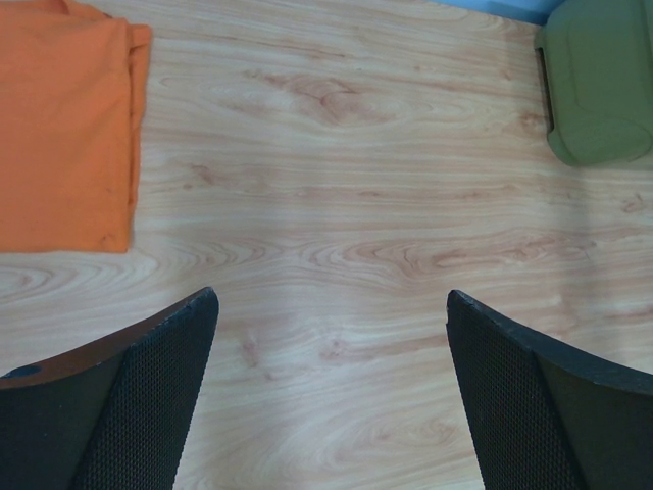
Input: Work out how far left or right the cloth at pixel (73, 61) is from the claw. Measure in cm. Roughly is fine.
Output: 22 centimeters to the left
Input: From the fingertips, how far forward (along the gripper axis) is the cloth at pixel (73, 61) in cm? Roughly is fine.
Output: roughly 25 centimeters
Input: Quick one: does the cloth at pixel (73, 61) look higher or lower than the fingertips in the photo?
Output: higher
